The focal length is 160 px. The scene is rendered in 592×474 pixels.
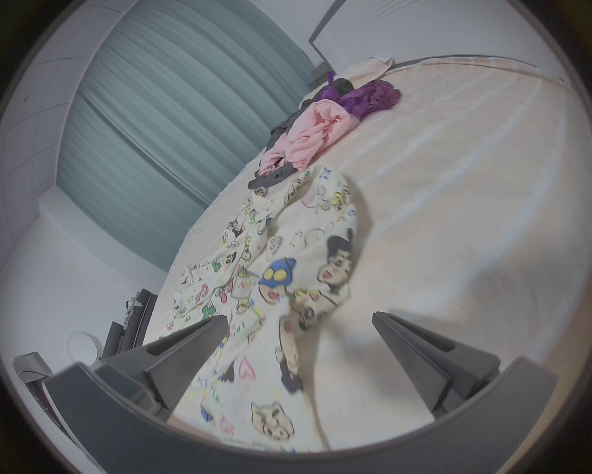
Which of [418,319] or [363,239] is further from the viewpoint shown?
[363,239]

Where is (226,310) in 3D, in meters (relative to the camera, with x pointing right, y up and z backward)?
(-0.106, -0.114, -0.224)

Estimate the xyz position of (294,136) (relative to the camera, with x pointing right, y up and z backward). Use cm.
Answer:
(-0.1, 23.4, -33.3)

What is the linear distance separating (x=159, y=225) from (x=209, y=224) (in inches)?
62.45

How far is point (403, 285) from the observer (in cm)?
10.0

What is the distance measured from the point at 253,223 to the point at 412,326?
304 mm

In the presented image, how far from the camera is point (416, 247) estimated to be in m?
0.108

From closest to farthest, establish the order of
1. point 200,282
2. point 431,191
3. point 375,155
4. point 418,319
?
1. point 418,319
2. point 431,191
3. point 375,155
4. point 200,282

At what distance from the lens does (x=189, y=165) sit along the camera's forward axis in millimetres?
1364

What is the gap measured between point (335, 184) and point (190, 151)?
172.3cm

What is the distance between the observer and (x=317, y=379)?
97mm

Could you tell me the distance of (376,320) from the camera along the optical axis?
0.276 feet

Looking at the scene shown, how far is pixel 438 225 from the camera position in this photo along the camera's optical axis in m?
0.102

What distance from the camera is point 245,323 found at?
171 millimetres

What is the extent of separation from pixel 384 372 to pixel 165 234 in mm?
2464

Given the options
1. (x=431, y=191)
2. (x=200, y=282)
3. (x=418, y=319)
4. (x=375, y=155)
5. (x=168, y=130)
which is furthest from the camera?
(x=168, y=130)

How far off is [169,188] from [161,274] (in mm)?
1525

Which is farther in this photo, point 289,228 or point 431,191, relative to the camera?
point 289,228

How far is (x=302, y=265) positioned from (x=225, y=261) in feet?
0.737

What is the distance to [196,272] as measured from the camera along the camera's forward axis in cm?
41.8

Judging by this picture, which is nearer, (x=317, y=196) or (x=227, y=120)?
(x=317, y=196)

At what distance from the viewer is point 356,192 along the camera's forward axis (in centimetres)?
19.1

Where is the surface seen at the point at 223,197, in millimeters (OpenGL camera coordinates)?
(-483, 271, -1002)
